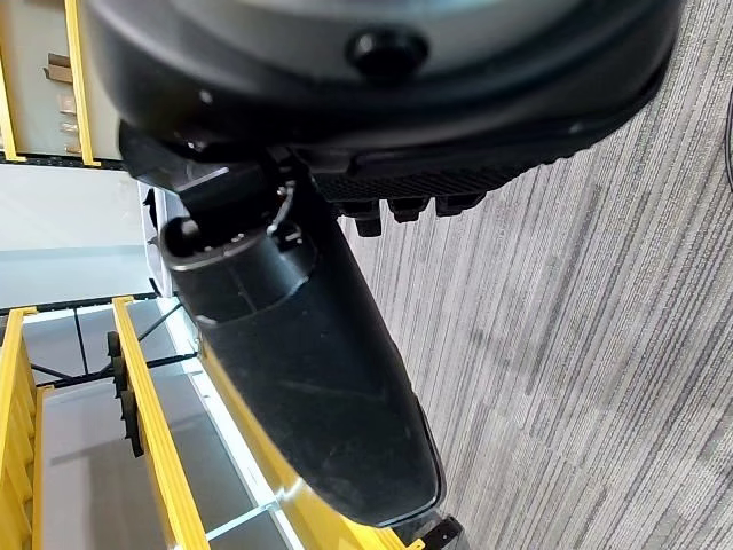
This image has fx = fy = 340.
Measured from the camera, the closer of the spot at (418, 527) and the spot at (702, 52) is the spot at (702, 52).
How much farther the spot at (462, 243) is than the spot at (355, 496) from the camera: 28 inches.
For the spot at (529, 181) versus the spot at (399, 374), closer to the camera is the spot at (399, 374).
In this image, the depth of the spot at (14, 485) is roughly 39 inches.
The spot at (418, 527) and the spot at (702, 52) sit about 45 inches from each other.
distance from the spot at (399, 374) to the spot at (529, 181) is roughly 27 inches
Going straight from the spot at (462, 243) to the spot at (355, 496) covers 30 inches.
